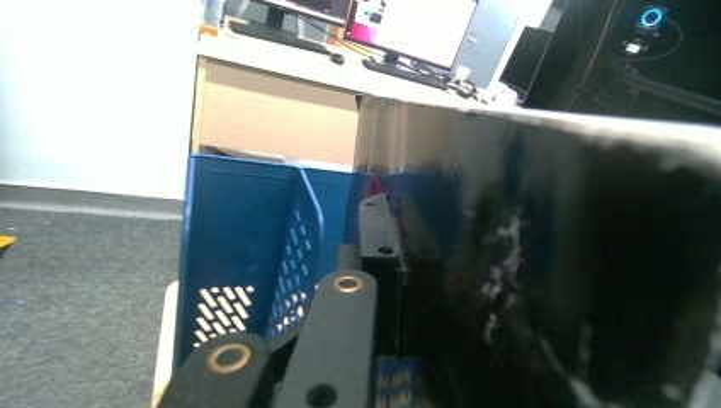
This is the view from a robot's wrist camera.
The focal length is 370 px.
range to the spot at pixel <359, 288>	7 centimetres
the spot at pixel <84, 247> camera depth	127 centimetres
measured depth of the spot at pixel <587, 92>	148 centimetres
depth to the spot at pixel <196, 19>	122 centimetres
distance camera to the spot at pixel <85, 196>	142 centimetres
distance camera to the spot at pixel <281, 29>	176 centimetres
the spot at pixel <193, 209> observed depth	29 centimetres
